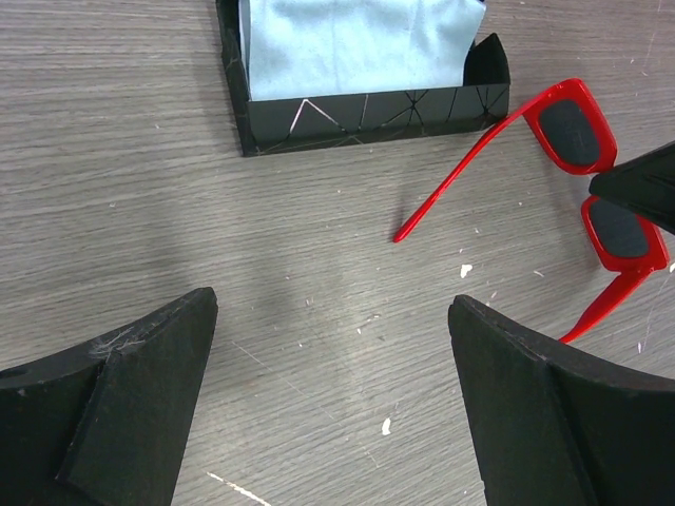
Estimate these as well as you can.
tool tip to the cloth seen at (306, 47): 0.138m
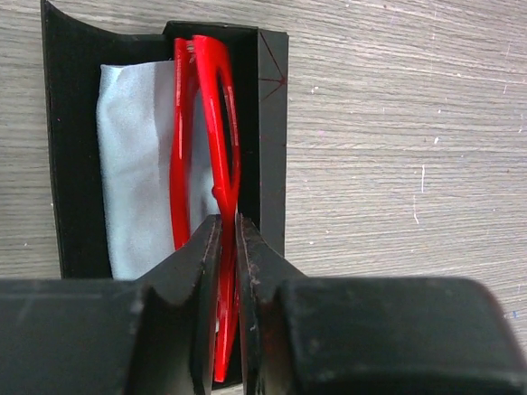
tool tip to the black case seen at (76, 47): 0.087m
